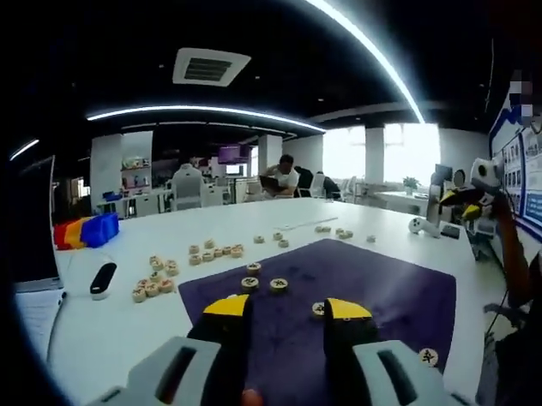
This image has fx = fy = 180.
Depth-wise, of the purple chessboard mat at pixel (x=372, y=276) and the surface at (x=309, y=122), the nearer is the purple chessboard mat at pixel (x=372, y=276).
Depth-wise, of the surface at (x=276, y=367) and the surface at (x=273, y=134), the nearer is the surface at (x=276, y=367).
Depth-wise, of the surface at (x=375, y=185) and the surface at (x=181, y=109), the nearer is the surface at (x=181, y=109).
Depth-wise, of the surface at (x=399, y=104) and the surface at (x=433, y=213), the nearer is the surface at (x=433, y=213).
